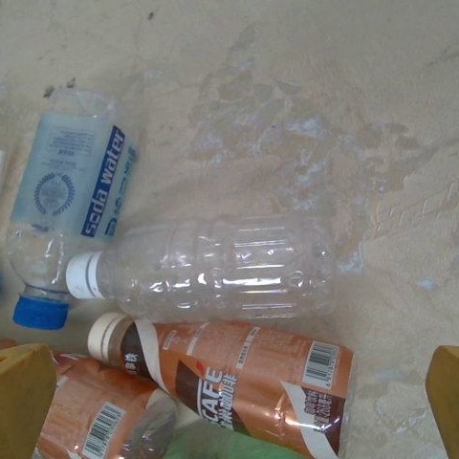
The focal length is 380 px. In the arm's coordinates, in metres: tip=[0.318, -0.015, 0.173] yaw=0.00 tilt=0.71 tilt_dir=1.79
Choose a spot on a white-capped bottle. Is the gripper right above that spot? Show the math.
White-capped bottle: at (224, 267)
Where the gripper would land: (281, 336)
Error right in the image ~ -0.029 m
Error up in the image ~ 0.036 m
Image right, in the arm's axes = (cos(yaw), sin(yaw)) = (cos(0.00), sin(0.00)) = (1.000, 0.000)
Image up, in the arm's axes = (-sin(yaw), cos(yaw)) = (0.000, 1.000)
Move = error right * image right + error up * image up = -0.029 * (1.000, 0.000) + 0.036 * (0.000, 1.000) = (-0.029, 0.036) m
Goal = tip + move = (0.318, -0.015) + (-0.029, 0.036) = (0.289, 0.021) m
Distance to move = sqrt((-0.029)**2 + 0.036**2) = 0.046 m
Lined up (within 0.02 m)? 0.046 >= 0.02, so no
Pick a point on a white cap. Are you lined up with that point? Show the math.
White cap: at (81, 272)
Where the gripper would land: (281, 336)
Error right in the image ~ -0.123 m
Error up in the image ~ 0.037 m
Image right, in the arm's axes = (cos(yaw), sin(yaw)) = (cos(0.00), sin(0.00)) = (1.000, 0.000)
Image up, in the arm's axes = (-sin(yaw), cos(yaw)) = (0.000, 1.000)
Move = error right * image right + error up * image up = -0.123 * (1.000, 0.000) + 0.037 * (0.000, 1.000) = (-0.123, 0.037) m
Goal = tip + move = (0.318, -0.015) + (-0.123, 0.037) = (0.195, 0.022) m
Distance to move = sqrt((-0.123)**2 + 0.037**2) = 0.128 m
Lined up (within 0.02 m)? 0.128 >= 0.02, so no
